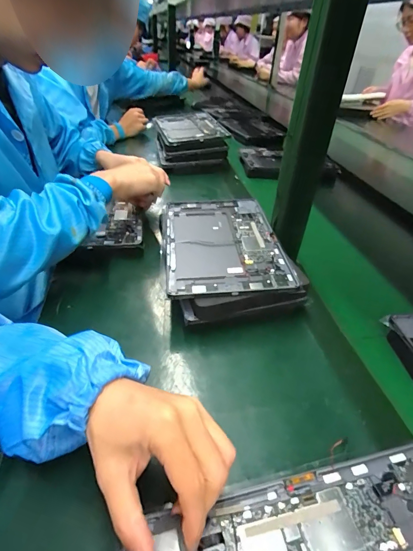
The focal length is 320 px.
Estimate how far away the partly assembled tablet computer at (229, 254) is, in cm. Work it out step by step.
Edge pixels: (165, 280), (300, 280)
Actual size: about 20.6 cm
Size in pixels = 300 - 165 = 135 px
Distance from the camera = focal length * actual size / size in pixels = 320 * 20.6 / 135 = 48.8 cm
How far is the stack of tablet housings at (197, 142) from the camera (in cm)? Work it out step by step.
Edge pixels: (156, 136), (231, 136)
Actual size: about 21.4 cm
Size in pixels = 231 - 156 = 75 px
Distance from the camera = focal length * actual size / size in pixels = 320 * 21.4 / 75 = 91.3 cm
